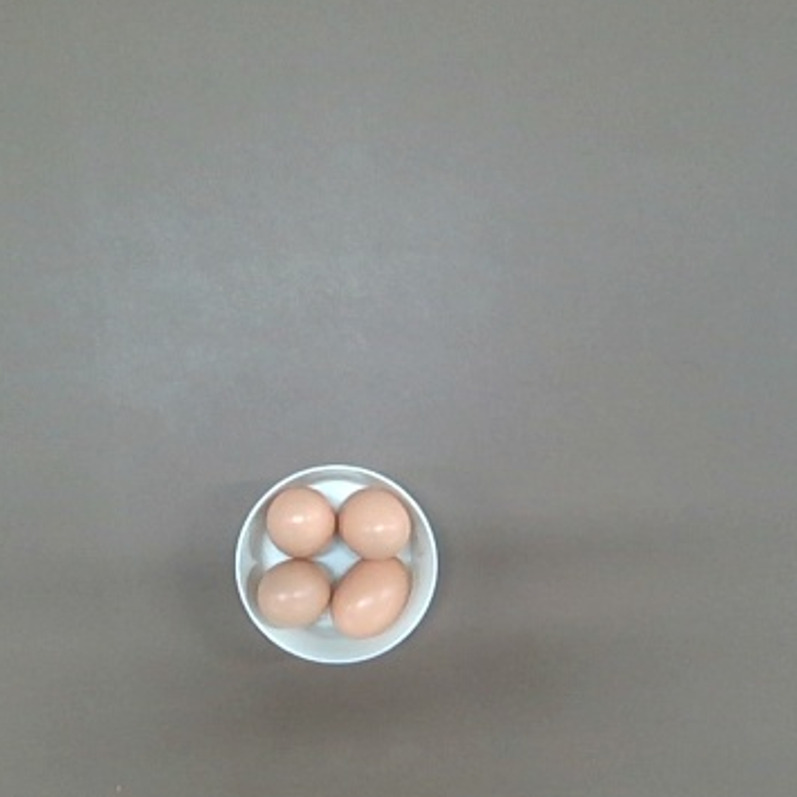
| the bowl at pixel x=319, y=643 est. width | 12 centimeters |
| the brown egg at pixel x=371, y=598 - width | 4 centimeters |
